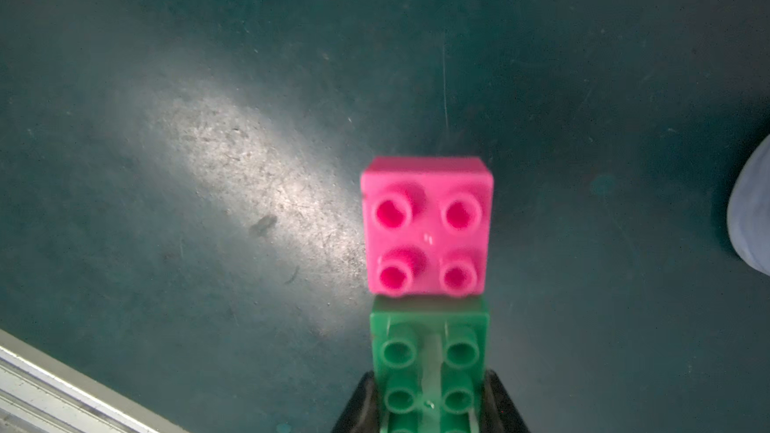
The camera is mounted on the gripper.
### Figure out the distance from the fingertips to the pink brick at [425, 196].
0.060 m

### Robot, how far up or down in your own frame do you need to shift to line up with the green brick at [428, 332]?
0.027 m up

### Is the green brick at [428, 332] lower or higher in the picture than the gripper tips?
higher

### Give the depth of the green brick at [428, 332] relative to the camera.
0.081 m

